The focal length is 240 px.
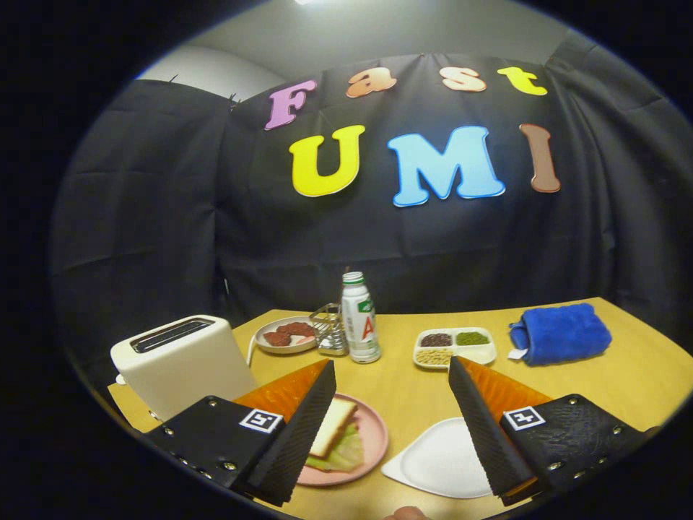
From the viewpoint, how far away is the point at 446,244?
27.04 inches

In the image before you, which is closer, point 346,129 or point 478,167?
point 478,167

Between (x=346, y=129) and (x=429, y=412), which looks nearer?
(x=429, y=412)

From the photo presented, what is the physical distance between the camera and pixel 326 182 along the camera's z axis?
829mm

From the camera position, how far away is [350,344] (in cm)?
43.3

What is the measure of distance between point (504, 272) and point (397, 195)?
456mm

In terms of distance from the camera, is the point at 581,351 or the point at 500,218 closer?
the point at 581,351

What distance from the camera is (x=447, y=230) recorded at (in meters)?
0.683

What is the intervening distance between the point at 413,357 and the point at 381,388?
0.095m

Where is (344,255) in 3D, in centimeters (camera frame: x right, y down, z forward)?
(-0.7, -1.9, 80.9)

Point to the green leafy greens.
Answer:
(347, 456)

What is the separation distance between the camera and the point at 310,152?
0.854 metres

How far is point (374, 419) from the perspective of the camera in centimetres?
23.7

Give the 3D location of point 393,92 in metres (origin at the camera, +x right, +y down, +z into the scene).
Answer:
(0.138, -0.800, 0.724)

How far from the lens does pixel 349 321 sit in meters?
0.417

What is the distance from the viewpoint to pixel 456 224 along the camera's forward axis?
2.205ft

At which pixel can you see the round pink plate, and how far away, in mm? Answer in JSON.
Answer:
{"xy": [375, 433], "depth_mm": 216}

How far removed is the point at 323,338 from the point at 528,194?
78.2 cm

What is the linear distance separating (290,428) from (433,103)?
1.026 meters
